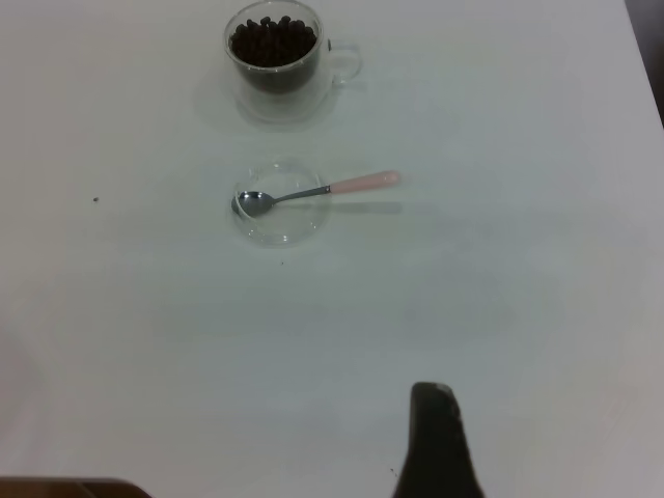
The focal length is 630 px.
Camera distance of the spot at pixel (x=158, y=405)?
approx. 473 millimeters
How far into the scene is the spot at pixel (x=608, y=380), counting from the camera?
approx. 461 millimeters
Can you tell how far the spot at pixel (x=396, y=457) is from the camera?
approx. 444 millimeters
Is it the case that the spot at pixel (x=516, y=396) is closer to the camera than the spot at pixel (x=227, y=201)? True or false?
true
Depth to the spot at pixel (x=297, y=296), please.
approx. 508 millimeters
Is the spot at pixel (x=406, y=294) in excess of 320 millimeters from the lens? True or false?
true
